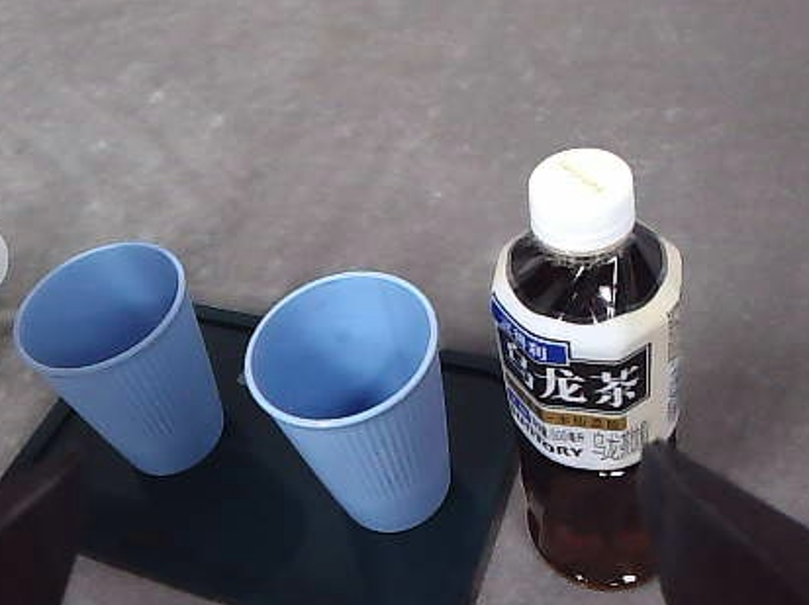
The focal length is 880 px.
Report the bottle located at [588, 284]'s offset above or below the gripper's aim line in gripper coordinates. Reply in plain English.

The TCP, moving up or down in the end effector's frame to center on the bottle located at [588, 284], needs to go 1.2 in down.

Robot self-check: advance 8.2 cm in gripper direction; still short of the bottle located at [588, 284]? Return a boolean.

true

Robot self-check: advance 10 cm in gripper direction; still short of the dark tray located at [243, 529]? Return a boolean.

true

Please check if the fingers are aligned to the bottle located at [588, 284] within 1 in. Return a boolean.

false

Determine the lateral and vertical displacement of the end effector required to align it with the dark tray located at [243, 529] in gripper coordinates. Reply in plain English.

The sideways and vertical offset from the gripper's axis to the dark tray located at [243, 529] is 2.3 in left and 8.1 in down.

